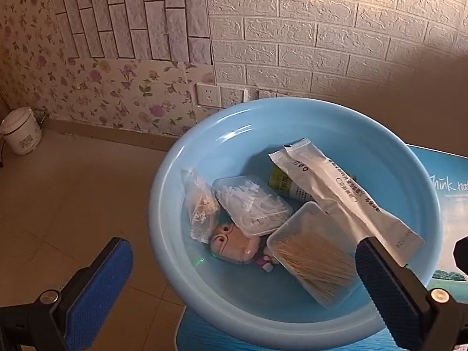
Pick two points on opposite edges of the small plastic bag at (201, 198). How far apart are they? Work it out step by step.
Physical size: about 6.8 cm
Edges: (198, 174), (208, 242)
Size in the image = sqrt((208 - 198)^2 + (242 - 174)^2) = 69 px
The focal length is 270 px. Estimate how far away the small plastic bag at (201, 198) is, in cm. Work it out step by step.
Depth = focal length * physical size / size in the image = 270 * 6.8 / 69 = 26.6 cm
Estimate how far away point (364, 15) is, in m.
0.553
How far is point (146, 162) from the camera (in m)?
1.137
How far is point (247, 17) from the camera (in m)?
0.648
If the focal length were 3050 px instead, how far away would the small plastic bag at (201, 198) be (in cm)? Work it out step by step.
Depth = focal length * physical size / size in the image = 3050 * 6.8 / 69 = 300.6 cm
